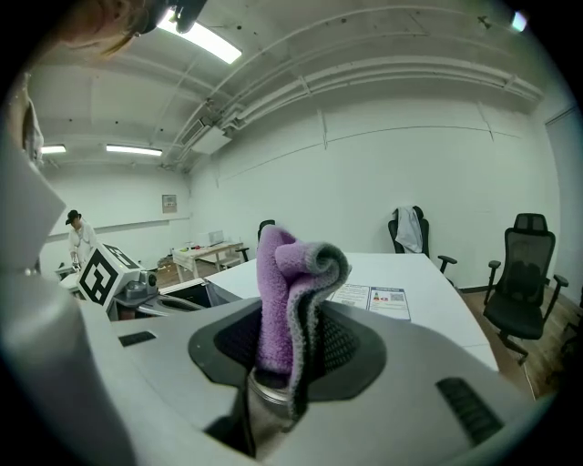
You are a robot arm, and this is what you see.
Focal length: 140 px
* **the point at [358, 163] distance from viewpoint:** 5.1 feet
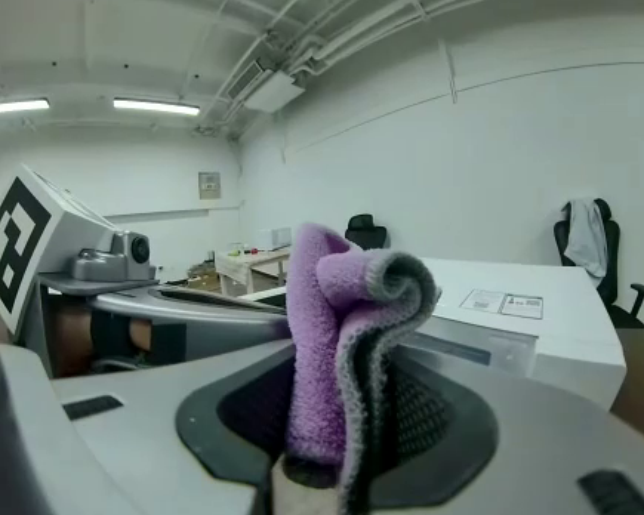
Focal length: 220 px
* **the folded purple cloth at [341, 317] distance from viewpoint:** 0.3 feet
